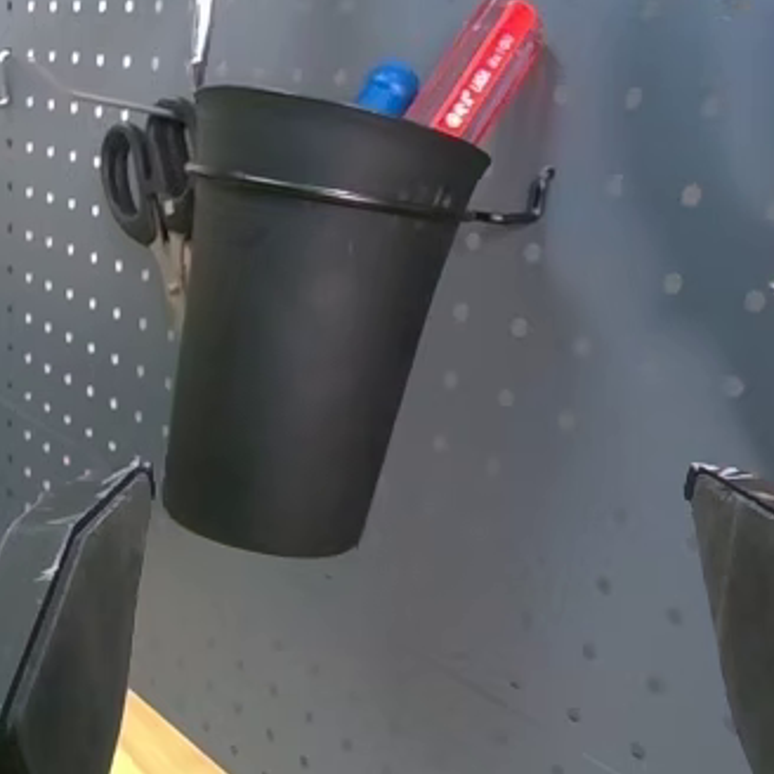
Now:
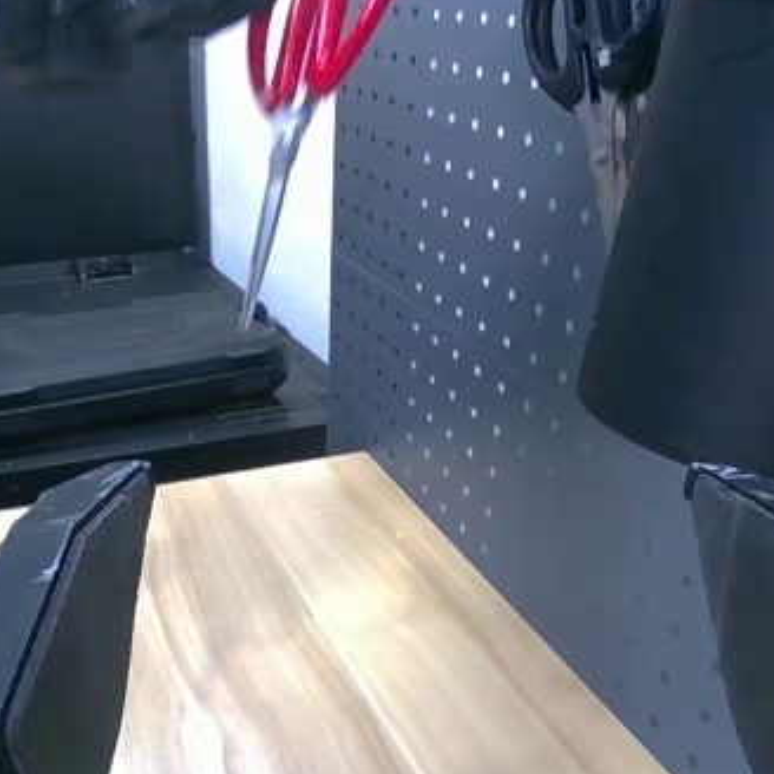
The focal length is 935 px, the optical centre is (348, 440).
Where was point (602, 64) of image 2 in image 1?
[169, 212]
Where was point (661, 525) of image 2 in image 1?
[255, 600]
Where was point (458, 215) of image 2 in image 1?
[61, 331]
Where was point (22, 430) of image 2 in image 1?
out of view
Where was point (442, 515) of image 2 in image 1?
hidden
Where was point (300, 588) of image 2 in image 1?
out of view
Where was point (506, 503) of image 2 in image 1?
hidden
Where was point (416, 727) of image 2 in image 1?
out of view
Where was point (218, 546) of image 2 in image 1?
out of view
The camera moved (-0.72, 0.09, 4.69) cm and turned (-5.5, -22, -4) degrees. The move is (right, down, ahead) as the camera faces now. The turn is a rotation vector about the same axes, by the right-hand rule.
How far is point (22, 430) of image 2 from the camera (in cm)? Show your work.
Same point in image 1: out of view, so can't triangulate
Estimated depth ≈ 87.2 cm
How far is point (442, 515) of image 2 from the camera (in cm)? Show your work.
Same point in image 1: hidden, so can't triangulate
Estimated depth ≈ 55.7 cm
